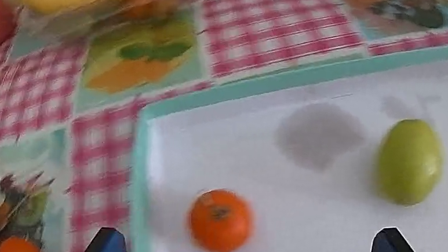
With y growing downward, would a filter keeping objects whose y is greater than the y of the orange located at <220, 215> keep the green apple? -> no
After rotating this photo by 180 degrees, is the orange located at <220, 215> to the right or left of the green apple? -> right
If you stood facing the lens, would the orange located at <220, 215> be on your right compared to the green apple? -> yes
